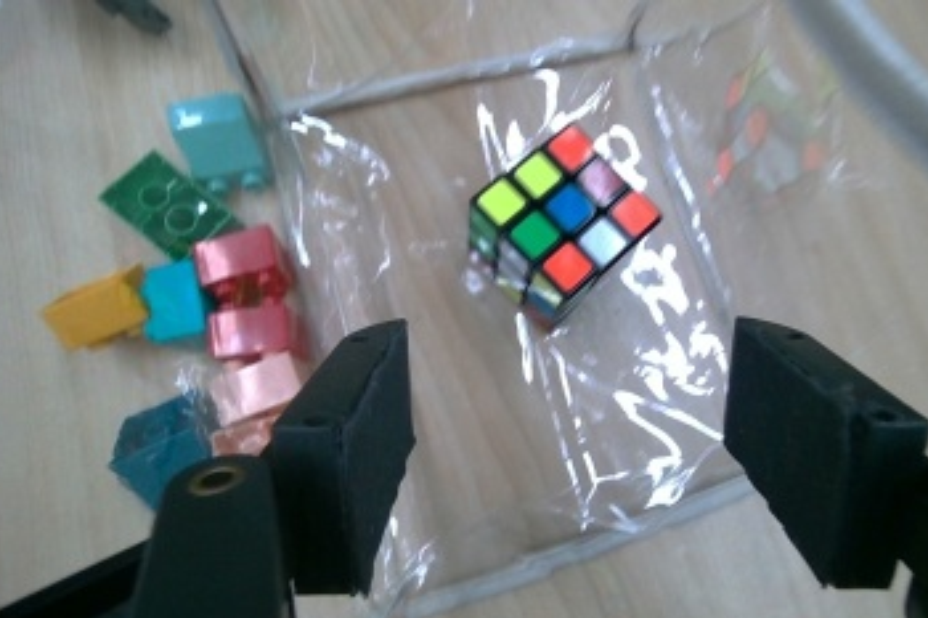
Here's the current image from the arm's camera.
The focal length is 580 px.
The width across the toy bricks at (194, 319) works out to 23 mm.
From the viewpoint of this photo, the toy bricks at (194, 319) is 228 mm away.
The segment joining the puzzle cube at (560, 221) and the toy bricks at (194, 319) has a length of 150 mm.
